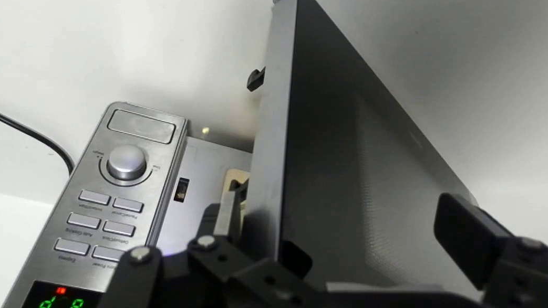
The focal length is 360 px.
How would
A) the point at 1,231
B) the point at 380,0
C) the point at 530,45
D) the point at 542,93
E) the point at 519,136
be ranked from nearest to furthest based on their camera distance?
1. the point at 380,0
2. the point at 530,45
3. the point at 542,93
4. the point at 519,136
5. the point at 1,231

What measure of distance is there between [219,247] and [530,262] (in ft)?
0.296

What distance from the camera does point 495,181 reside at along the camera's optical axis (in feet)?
1.457

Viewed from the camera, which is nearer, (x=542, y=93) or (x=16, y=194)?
(x=542, y=93)

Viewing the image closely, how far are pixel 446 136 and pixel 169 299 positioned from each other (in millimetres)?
361

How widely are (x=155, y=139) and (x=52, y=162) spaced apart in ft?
0.766

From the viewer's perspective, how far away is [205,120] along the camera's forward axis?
39.8 centimetres

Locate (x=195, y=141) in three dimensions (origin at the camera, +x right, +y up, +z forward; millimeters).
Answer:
(-88, 14, 398)

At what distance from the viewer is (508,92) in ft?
1.108

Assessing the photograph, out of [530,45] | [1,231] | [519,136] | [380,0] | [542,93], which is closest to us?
[380,0]

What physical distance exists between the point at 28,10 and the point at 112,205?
0.599 feet

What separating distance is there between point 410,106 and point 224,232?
11.46 inches

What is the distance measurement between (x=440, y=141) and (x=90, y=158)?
1.158ft

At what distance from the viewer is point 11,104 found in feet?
1.316

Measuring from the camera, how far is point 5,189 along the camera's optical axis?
1.819ft

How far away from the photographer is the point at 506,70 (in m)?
0.320

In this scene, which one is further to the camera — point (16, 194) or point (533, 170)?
point (16, 194)

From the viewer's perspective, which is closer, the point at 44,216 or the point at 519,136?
the point at 519,136

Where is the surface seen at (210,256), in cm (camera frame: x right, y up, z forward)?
(-1.9, -3.1, 10.8)

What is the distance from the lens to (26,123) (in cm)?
42.4

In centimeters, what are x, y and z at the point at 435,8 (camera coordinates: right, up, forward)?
(12.4, 11.2, 28.1)

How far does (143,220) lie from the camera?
29.7cm

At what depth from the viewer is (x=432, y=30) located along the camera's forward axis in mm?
295
